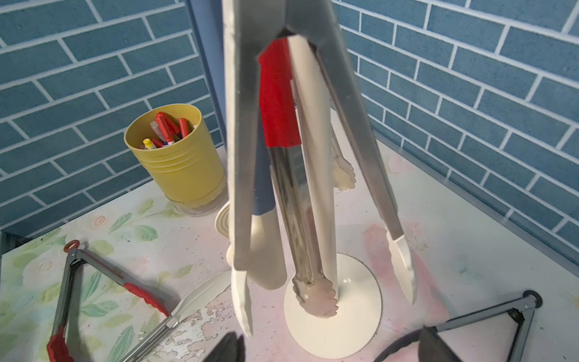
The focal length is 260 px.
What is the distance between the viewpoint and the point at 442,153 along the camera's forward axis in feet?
1.644

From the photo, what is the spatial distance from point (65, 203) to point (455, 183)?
0.807 metres

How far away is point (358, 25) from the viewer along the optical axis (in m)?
0.545

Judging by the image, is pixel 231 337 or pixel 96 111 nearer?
pixel 231 337

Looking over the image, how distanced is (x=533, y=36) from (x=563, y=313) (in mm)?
350

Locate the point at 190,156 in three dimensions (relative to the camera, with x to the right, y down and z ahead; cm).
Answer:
(-15.1, -3.4, 43.5)

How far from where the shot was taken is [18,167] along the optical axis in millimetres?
532

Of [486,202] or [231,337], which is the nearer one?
[231,337]

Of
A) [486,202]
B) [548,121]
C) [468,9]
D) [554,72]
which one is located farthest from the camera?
[486,202]

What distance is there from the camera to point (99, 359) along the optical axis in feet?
1.258

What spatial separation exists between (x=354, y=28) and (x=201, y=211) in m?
0.470

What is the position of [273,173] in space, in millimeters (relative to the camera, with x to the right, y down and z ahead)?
(-8, -4, 155)

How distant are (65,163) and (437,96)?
715mm

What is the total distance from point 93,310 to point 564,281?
71.1cm

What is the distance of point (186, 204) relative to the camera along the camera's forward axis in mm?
496

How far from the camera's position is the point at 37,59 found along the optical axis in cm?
47.1

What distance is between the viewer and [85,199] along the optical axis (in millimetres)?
620

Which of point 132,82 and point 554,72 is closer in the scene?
point 554,72

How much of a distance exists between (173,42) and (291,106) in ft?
1.682

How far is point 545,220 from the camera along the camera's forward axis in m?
0.378

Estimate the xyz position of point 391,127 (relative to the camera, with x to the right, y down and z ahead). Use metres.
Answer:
(0.241, -0.115, 0.593)

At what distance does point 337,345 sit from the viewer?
1.108 feet

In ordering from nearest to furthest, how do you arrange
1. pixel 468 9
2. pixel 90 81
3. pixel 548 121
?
pixel 548 121 → pixel 468 9 → pixel 90 81
